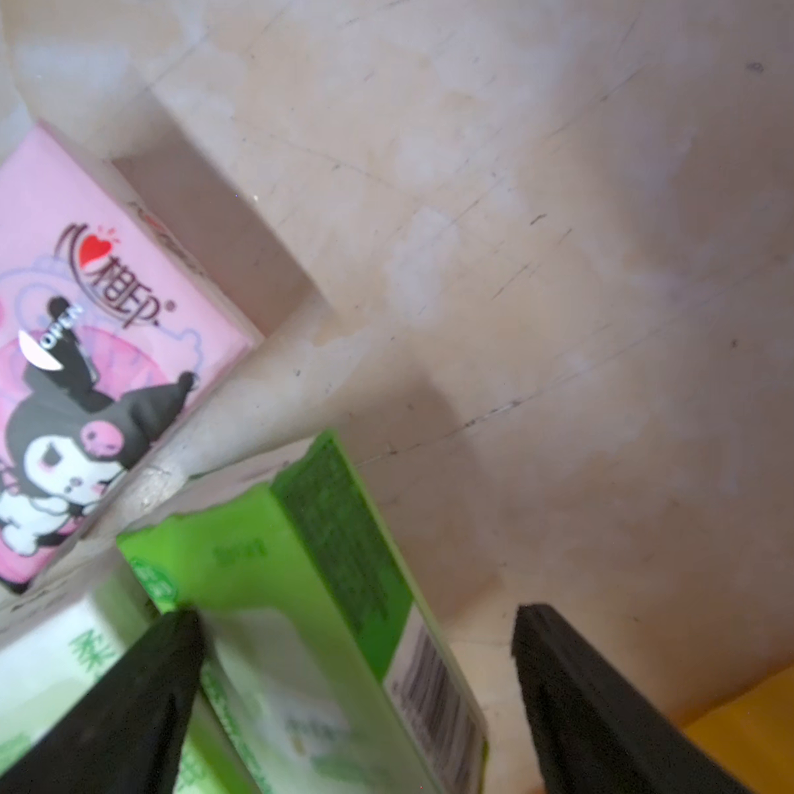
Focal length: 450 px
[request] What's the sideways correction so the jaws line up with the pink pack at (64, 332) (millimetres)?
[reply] Maybe 55 millimetres to the left.
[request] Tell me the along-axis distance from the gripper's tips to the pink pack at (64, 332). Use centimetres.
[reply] 1.7 centimetres in the pointing direction.
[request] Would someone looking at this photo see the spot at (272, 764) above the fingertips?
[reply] No.
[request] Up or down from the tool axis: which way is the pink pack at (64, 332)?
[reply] Move up.
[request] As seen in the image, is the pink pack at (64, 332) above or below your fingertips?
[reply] In the image, the pink pack at (64, 332) is above the fingertips.
